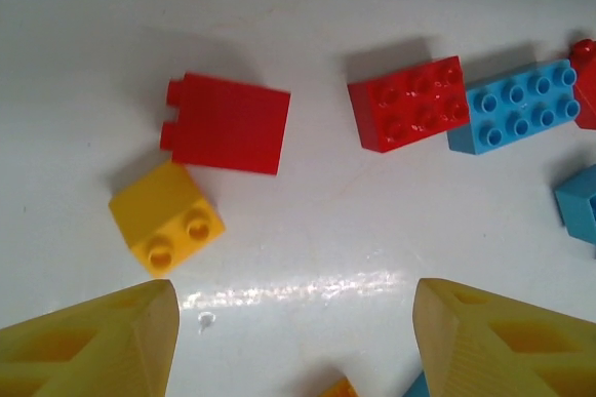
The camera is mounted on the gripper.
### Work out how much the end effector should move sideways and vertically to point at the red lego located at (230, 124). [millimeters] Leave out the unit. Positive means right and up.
-23, 19

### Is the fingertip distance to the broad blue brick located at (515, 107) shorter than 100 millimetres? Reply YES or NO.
NO

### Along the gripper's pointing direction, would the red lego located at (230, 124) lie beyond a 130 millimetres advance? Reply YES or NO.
NO

